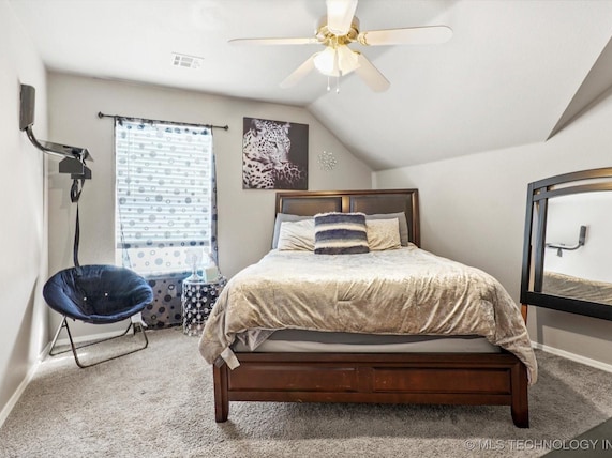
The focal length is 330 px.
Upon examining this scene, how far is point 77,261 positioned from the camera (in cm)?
302

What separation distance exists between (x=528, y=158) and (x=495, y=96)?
23.9 inches

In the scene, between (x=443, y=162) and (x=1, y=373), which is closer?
(x=1, y=373)

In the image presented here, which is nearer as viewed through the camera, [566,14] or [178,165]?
[566,14]

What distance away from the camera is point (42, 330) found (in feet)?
9.12

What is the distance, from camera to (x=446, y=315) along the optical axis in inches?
65.4

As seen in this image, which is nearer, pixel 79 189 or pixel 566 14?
pixel 566 14

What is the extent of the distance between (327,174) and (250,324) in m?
2.93

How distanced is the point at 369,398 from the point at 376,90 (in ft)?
6.48

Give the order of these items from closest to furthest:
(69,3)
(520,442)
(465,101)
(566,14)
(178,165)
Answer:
1. (520,442)
2. (566,14)
3. (69,3)
4. (465,101)
5. (178,165)

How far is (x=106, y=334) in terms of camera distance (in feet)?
10.7

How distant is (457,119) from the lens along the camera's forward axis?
9.87 ft

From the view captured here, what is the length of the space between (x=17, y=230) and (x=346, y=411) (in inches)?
92.6

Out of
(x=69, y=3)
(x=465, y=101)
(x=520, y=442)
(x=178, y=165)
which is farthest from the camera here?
(x=178, y=165)

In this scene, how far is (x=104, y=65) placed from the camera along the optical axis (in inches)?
119

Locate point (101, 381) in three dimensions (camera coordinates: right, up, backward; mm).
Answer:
(-1400, -1047, -2323)

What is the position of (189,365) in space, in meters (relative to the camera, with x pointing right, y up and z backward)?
(-0.88, -1.04, -2.55)

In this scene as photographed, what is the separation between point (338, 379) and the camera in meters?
1.74

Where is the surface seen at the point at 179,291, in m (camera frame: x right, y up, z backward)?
(-1.32, -0.66, -3.54)

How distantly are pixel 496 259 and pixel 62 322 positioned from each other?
3795mm

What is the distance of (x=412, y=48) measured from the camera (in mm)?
2590

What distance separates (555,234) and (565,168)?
519 mm

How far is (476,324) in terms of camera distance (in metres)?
1.63
